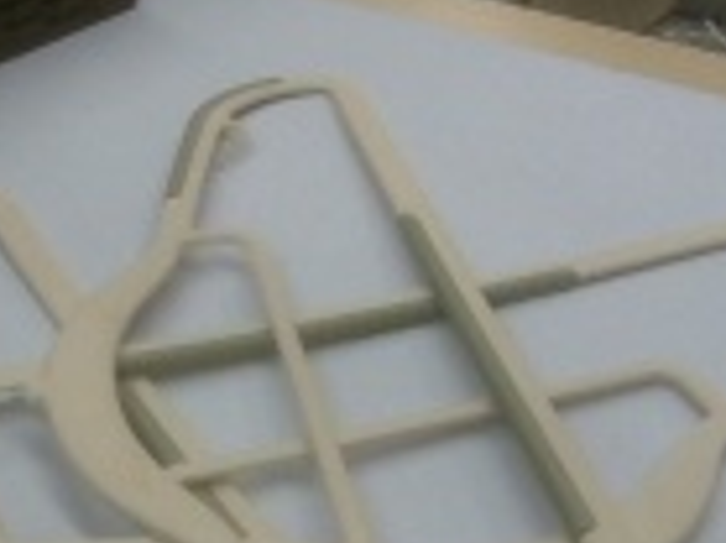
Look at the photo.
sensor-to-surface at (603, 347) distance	0.338 m
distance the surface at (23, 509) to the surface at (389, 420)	0.098 m
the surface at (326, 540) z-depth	0.268 m
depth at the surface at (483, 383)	0.321 m
